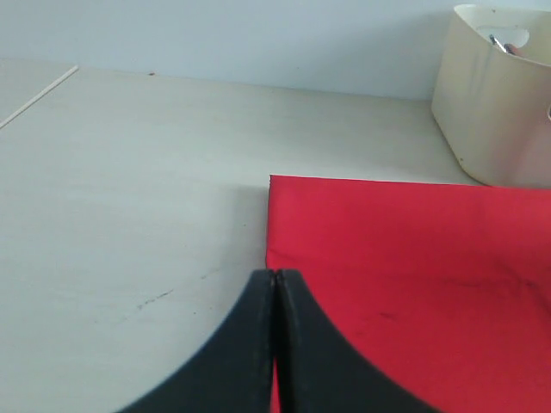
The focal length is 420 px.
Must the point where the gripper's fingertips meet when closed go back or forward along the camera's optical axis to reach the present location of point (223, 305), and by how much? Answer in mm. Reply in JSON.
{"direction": "forward", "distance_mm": 197}

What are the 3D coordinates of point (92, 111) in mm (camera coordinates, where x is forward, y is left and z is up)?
(561, 238, 100)

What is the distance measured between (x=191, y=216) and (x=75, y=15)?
1.395 feet

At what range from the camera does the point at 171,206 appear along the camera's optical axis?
16.10 inches

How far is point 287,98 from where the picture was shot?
64.1 cm

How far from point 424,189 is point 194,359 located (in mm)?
352

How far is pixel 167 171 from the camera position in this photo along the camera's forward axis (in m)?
0.46

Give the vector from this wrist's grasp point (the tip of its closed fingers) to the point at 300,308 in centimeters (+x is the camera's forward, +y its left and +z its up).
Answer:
(-2.7, -0.4, 0.5)

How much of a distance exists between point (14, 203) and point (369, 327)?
0.34 metres

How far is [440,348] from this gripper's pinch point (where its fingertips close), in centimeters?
21.5

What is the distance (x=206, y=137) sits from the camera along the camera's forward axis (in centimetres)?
52.5

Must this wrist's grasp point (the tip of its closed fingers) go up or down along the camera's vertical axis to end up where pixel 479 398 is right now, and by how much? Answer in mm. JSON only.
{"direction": "down", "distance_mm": 97}

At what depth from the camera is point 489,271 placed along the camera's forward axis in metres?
0.34

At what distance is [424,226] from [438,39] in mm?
360

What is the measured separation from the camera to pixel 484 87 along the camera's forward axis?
445 millimetres

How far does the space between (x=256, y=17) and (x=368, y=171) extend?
293 millimetres

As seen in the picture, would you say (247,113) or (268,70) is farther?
(268,70)

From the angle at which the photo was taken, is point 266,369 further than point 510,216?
No

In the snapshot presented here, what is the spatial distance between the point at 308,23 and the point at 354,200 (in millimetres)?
335

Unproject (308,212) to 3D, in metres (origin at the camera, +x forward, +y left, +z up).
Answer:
(0.379, -0.031, -0.023)

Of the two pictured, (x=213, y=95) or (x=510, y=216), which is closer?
(x=510, y=216)

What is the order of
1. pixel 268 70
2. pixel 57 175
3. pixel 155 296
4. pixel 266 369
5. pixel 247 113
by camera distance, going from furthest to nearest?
pixel 268 70 → pixel 247 113 → pixel 57 175 → pixel 155 296 → pixel 266 369

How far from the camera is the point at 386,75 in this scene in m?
0.65

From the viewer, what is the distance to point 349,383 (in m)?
0.07

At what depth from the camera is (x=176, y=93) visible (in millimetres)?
626

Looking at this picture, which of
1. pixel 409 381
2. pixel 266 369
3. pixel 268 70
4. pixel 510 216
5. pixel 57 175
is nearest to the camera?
pixel 266 369

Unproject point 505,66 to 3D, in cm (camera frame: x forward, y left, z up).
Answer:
(41.0, -22.2, 11.6)
